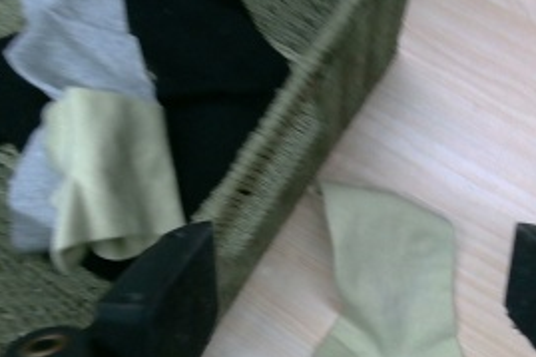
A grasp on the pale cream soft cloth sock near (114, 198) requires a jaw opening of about 6.2 centimetres.
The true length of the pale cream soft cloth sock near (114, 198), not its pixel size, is 9.1 centimetres.
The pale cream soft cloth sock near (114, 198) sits 22.4 centimetres from the camera.
